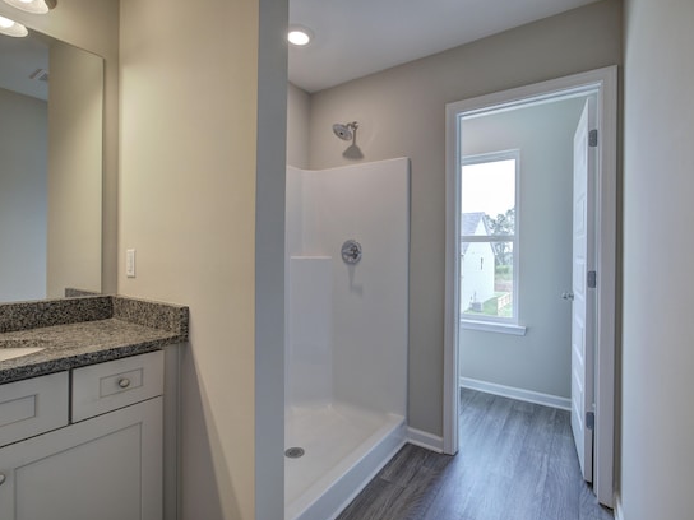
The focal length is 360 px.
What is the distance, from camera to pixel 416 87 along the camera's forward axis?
2.26 metres

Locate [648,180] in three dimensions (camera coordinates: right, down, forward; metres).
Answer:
(0.98, -0.26, 1.11)

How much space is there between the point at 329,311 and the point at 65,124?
1808mm

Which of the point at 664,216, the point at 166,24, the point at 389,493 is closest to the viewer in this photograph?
the point at 664,216

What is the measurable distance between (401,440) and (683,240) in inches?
75.7

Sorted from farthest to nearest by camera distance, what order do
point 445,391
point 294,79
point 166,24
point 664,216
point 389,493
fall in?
point 294,79 > point 445,391 > point 389,493 > point 166,24 > point 664,216

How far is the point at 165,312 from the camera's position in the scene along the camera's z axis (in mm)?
1395

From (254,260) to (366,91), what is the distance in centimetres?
185

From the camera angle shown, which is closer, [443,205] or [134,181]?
[134,181]

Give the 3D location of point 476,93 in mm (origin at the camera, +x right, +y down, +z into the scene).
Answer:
(759, -971, 2031)

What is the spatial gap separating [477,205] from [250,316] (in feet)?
8.78

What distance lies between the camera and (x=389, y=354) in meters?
2.37

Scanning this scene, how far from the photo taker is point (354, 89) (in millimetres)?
2538

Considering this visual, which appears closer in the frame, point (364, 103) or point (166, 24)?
point (166, 24)

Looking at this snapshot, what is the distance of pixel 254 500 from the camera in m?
1.15

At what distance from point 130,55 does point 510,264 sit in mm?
2939

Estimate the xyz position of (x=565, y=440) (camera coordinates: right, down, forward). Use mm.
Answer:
(1420, 1167, 2245)

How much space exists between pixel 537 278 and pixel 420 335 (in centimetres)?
130

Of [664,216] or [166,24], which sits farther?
[166,24]

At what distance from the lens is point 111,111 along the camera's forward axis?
1.65 metres

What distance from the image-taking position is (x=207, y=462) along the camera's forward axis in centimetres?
128

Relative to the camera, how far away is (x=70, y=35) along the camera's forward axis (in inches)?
60.2

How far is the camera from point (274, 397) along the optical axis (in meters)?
1.20
